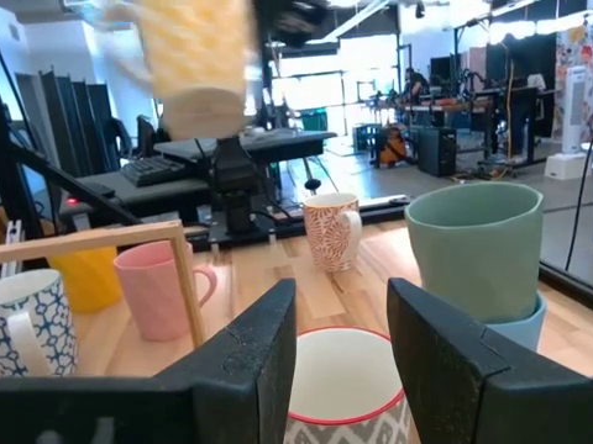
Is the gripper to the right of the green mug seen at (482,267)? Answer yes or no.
No
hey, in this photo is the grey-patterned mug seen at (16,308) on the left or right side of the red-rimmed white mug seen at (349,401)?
left
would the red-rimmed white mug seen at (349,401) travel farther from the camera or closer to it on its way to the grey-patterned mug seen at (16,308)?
farther
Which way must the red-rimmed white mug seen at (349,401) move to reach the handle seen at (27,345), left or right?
left
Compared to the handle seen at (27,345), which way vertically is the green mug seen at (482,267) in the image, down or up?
up
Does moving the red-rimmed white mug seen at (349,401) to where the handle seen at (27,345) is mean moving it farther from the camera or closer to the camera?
farther
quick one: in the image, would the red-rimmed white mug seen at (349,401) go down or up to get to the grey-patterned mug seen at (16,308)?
up
